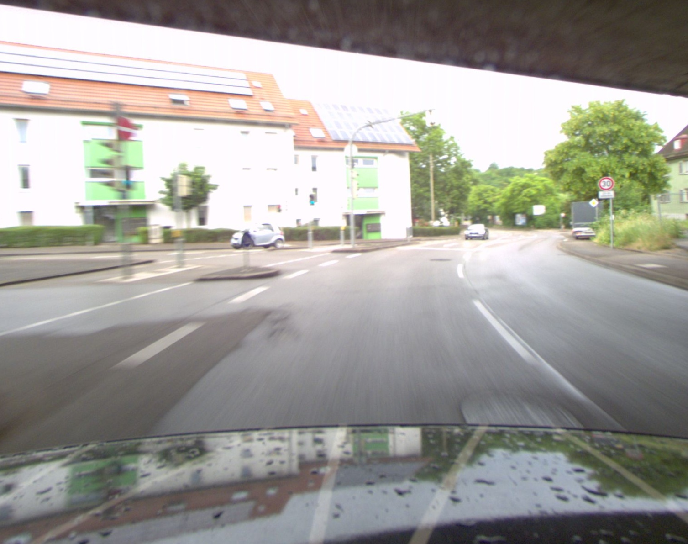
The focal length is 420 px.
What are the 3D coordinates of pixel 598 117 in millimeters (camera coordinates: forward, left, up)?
(38793, -24674, 15004)

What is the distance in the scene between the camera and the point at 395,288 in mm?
9518

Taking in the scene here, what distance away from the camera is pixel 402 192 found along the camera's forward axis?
4045cm

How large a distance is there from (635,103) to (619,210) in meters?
15.8

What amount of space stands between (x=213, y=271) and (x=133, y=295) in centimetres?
398

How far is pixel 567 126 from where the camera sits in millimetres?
41590

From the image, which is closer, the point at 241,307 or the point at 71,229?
the point at 241,307

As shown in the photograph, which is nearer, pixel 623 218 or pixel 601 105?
pixel 623 218

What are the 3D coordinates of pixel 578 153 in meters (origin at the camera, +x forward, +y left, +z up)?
(39.61, -22.97, 11.62)

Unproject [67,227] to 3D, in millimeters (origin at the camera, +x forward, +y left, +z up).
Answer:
(22533, 15130, 2463)

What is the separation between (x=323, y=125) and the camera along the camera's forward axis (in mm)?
37181

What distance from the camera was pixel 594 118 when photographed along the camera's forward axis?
3868cm

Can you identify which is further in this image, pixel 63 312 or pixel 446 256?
pixel 446 256

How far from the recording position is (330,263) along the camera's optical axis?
15033 millimetres

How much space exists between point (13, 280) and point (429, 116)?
15084 mm

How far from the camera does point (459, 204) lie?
53.6 meters

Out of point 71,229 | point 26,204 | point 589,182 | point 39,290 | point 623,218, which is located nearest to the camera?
point 39,290

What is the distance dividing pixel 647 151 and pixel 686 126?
10333mm

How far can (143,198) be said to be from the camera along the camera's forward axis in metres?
26.9

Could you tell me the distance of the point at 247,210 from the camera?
30.4 m

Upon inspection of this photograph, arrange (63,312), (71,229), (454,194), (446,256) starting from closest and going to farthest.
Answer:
(63,312) < (446,256) < (71,229) < (454,194)

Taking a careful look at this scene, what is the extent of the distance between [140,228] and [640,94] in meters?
25.4

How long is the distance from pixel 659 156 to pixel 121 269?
45427mm
